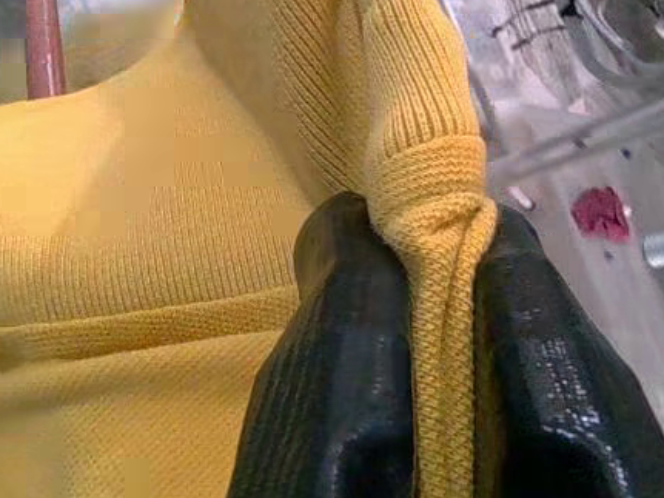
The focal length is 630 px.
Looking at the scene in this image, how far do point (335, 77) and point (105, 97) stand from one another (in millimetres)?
73

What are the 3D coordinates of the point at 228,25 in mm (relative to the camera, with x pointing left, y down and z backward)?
(20, -42, -117)

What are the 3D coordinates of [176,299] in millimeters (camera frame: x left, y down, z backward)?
(26, 9, -110)

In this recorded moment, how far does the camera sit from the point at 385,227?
0.07m

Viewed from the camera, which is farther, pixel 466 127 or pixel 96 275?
pixel 96 275

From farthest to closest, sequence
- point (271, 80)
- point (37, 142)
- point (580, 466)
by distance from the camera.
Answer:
1. point (37, 142)
2. point (271, 80)
3. point (580, 466)

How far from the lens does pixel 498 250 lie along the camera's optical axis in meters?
0.07

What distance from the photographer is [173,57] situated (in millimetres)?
143

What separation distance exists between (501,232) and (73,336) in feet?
0.26

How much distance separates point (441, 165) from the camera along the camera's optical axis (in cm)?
7.1

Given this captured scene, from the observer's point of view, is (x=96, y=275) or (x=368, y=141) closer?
(x=368, y=141)

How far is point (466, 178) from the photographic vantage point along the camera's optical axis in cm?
7.1

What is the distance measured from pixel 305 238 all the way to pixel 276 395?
25mm

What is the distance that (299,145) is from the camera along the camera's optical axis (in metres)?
0.11

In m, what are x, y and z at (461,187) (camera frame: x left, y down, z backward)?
(-0.015, -0.007, -0.070)

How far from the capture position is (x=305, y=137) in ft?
0.34

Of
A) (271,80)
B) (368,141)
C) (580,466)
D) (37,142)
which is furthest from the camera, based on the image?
(37,142)

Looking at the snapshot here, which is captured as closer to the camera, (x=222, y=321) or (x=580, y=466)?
(x=580, y=466)

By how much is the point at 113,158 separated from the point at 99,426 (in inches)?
2.15

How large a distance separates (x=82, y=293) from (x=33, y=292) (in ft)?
0.04

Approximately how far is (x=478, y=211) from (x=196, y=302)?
57mm

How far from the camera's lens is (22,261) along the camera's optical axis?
0.400 ft

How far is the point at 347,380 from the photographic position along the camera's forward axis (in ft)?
0.19
